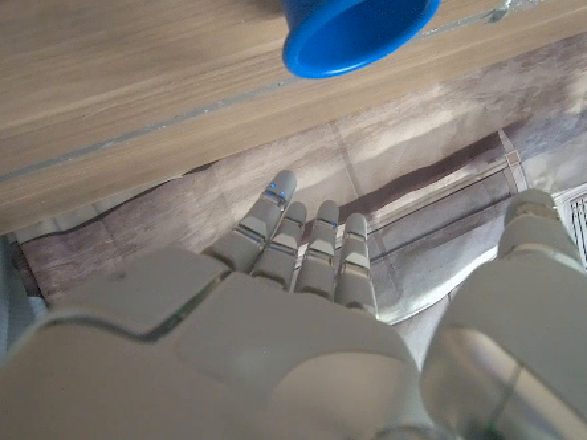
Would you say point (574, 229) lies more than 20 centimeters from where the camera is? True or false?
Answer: true
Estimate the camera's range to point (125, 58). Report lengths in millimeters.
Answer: 193 millimeters
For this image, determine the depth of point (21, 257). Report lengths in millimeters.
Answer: 592 millimeters
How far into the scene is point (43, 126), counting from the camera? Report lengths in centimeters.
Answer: 24.5 centimeters
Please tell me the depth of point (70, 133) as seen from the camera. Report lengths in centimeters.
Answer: 27.0 centimeters
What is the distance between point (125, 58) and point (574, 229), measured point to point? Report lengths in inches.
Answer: 30.6 inches
